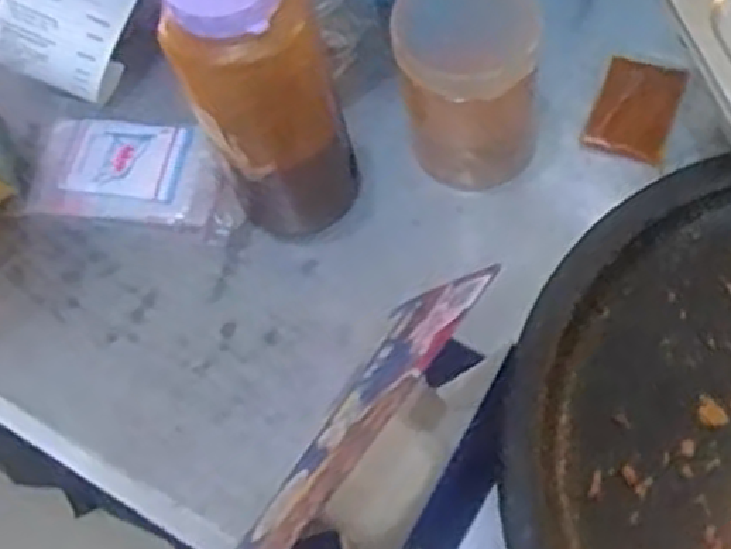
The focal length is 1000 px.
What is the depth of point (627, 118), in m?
0.70
